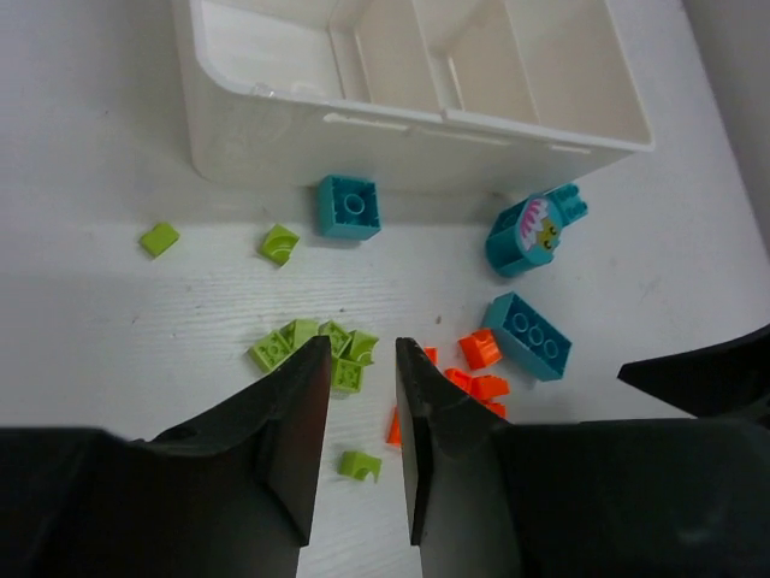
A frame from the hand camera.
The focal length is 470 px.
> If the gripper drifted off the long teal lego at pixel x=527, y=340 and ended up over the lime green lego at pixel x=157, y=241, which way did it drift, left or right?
Left
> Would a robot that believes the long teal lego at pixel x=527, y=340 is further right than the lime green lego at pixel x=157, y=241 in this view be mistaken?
No
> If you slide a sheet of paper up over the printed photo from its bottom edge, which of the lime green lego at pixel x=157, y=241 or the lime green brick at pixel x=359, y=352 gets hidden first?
The lime green brick
